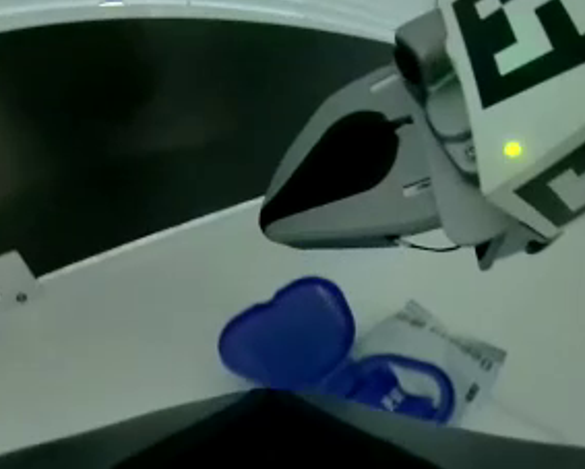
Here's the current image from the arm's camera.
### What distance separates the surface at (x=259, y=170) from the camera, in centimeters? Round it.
43

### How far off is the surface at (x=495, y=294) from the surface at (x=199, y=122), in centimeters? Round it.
40

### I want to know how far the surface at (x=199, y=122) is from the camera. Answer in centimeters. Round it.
34

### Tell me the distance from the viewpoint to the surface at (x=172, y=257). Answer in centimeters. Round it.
34

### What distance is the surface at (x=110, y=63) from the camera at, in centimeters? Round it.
24

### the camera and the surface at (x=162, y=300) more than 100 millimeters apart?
Yep.

